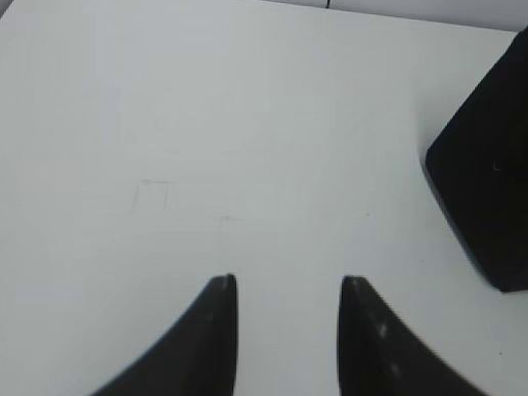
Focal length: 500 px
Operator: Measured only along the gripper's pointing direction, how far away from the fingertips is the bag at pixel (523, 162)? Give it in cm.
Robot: About 25.9 cm, forward only.
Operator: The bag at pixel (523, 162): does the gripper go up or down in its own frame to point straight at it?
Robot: Shift down.
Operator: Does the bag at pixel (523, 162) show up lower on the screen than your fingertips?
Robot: No.
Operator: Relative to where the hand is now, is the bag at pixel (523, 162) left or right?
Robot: Right, I think.
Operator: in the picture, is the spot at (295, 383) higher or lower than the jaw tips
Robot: The spot at (295, 383) is lower in the picture.
